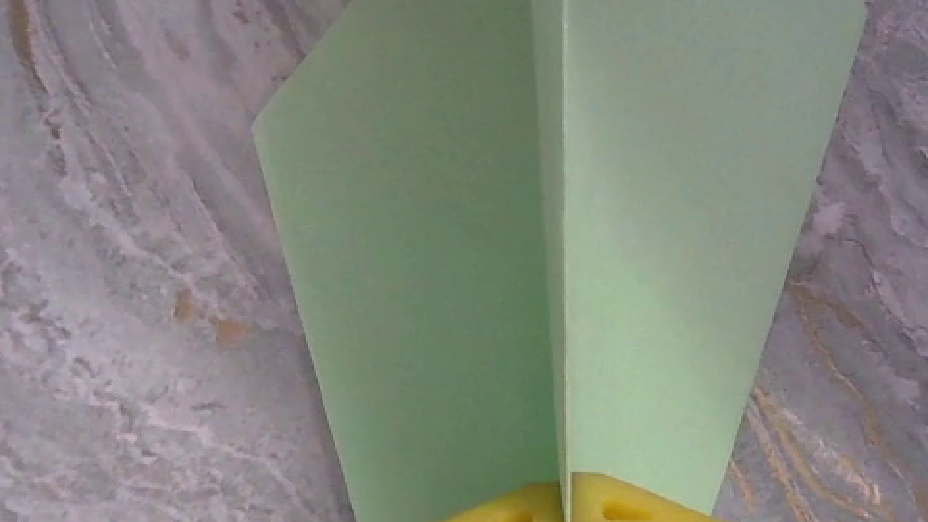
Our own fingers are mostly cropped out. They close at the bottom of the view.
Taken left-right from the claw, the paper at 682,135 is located 24 millimetres to the right.
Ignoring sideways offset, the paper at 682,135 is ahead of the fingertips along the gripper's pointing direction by 74 millimetres.
